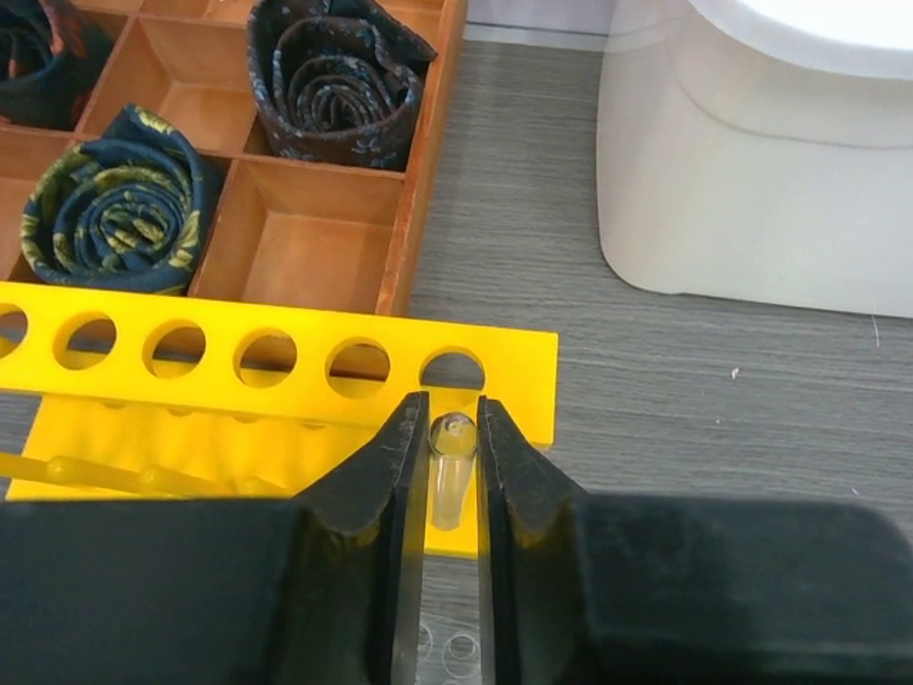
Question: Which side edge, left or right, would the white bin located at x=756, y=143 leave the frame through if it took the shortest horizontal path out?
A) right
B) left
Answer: A

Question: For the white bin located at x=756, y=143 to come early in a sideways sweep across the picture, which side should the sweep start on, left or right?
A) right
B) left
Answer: A

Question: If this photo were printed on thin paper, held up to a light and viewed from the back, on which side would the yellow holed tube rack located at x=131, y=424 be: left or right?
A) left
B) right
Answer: B

